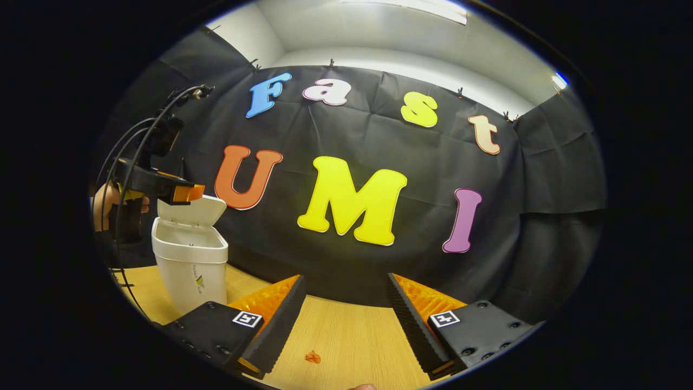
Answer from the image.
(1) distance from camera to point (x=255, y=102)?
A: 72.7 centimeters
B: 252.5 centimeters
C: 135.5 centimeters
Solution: A
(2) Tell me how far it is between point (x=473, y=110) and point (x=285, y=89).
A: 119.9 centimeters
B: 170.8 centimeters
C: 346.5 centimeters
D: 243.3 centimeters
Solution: A
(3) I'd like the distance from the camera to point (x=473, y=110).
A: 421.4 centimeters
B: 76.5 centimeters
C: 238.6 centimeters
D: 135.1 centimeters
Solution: B
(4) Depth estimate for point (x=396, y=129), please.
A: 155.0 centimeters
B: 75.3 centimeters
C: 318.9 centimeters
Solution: B
